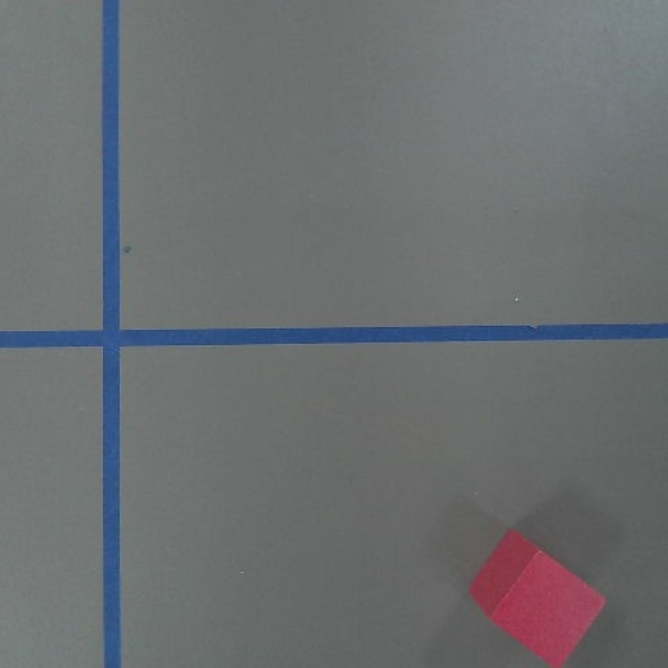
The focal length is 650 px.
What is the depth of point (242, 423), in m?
0.407
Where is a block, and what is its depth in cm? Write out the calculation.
Location: (529, 594)
Edges: (509, 632), (560, 564)
Size in pixels = √((560 - 509)² + (632 - 564)²) = 85 px
Physical size ≈ 4.8 cm
Depth = focal length · physical size / size in pixels = 650 · 4.8 / 85 = 36.7 cm
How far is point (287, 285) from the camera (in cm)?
41.2
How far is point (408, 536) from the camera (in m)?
0.413
